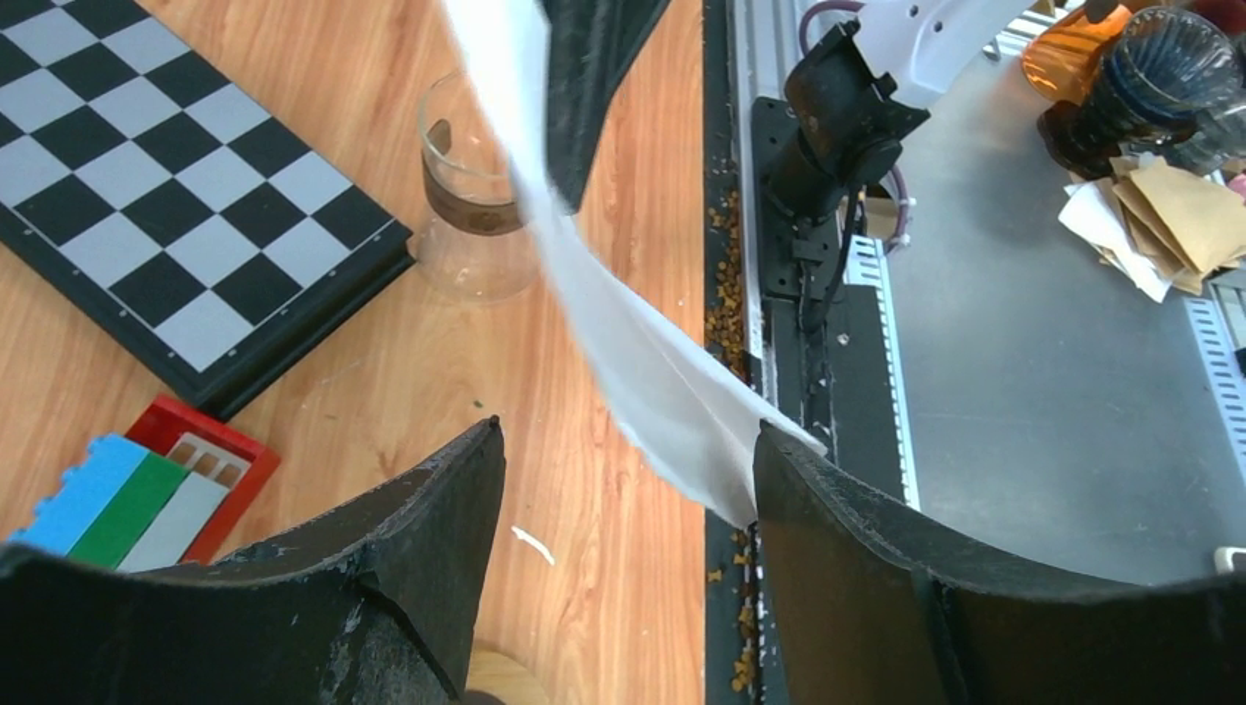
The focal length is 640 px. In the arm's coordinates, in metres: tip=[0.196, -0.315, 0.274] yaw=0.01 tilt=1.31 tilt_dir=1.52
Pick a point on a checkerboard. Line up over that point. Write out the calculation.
Checkerboard: at (204, 235)
Where the gripper would land: (543, 556)
Offset right in the picture ≈ -0.213 m
Offset up in the picture ≈ 0.169 m
Picture right, in the arm's axes = (cos(yaw), sin(yaw)) = (cos(0.01), sin(0.01)) = (1.000, 0.010)
Picture up, in the arm's axes = (-sin(yaw), cos(yaw)) = (-0.010, 1.000)
Move = offset right × picture right + offset up × picture up = -0.213 × (1.000, 0.010) + 0.169 × (-0.010, 1.000) = (-0.215, 0.167) m
New position = tip + move = (0.196, -0.315) + (-0.215, 0.167) = (-0.019, -0.148) m
Distance to move = √((-0.215)² + 0.167²) = 0.272 m
Lined up to begin with (within 0.02 m)? 0.272 ≥ 0.02, so no
